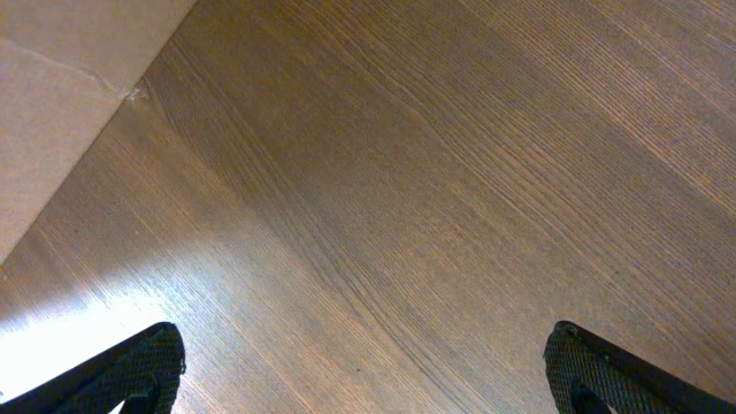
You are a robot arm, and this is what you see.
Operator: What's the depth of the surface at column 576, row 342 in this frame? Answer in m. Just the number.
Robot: 0.083
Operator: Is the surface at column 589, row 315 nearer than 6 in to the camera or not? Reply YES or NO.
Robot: NO
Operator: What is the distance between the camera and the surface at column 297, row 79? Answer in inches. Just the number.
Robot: 14.5
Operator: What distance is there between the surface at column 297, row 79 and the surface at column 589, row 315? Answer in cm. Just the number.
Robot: 34.0
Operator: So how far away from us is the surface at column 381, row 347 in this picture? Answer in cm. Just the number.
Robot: 34.8
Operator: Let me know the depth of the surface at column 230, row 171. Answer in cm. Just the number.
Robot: 38.2
